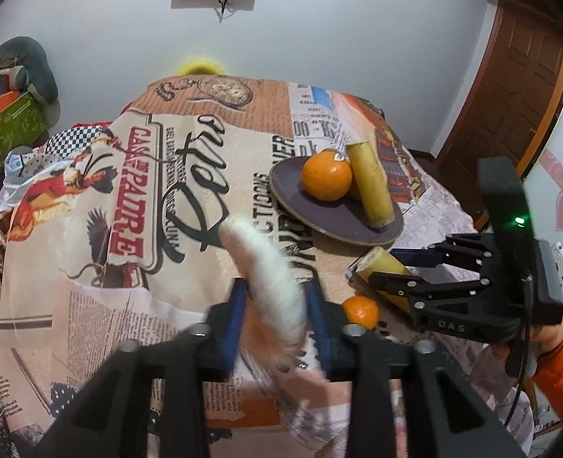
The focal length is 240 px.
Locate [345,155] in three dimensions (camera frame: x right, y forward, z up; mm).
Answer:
(120, 417, 135)

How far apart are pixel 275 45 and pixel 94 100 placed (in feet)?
3.427

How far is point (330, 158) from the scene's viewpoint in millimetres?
284

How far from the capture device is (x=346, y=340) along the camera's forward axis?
0.245ft

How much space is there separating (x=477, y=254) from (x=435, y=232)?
180 millimetres

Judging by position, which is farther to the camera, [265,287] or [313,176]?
[313,176]

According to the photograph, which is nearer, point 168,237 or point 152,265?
point 152,265

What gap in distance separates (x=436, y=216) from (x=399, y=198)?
0.078m

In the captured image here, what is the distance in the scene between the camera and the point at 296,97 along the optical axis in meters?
0.526

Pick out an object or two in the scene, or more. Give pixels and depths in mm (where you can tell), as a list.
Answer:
- wooden door (510, 90)
- pomelo wedge (266, 280): 107 mm
- plate (301, 202): 295 mm

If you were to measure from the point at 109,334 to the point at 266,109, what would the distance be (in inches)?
18.95

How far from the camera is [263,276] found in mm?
107

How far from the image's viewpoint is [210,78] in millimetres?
465

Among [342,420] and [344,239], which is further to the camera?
[344,239]

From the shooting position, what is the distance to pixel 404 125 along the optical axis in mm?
1637

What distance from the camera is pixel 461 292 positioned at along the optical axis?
0.132 metres

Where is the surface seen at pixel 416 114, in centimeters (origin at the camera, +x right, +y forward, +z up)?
(112.6, 157.5, 93.5)

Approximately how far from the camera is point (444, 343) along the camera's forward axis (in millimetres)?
199
